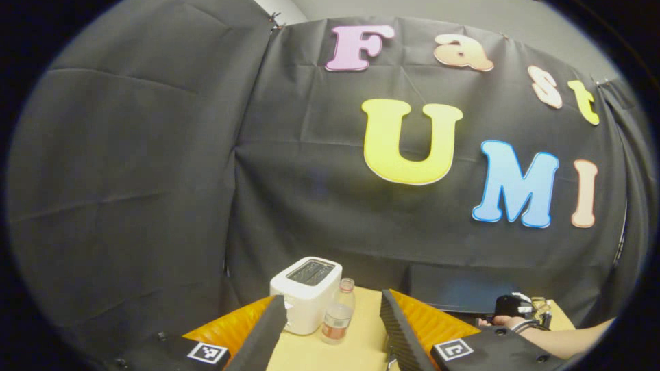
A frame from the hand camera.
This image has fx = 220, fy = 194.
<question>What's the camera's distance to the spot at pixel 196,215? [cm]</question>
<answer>66.0</answer>
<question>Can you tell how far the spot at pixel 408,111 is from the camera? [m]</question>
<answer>0.718</answer>
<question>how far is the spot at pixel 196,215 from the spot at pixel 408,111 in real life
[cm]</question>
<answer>86.3</answer>
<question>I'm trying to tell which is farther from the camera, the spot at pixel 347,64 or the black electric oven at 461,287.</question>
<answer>spot at pixel 347,64</answer>
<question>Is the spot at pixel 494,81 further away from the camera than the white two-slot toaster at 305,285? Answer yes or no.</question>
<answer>Yes.</answer>
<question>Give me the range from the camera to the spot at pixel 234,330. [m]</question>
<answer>0.082</answer>
